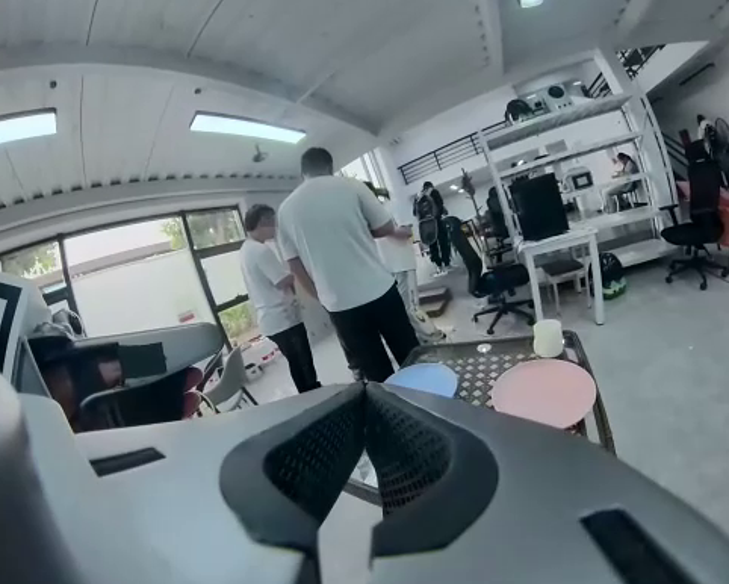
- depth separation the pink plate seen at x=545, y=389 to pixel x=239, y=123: 1.0m.
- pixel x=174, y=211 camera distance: 2.6m.
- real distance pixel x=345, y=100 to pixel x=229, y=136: 1.4m.
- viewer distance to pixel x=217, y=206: 3.2m.
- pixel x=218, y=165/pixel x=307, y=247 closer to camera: Pixel x=307, y=247.
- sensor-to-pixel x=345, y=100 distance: 2.2m.
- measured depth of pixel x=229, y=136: 2.1m.
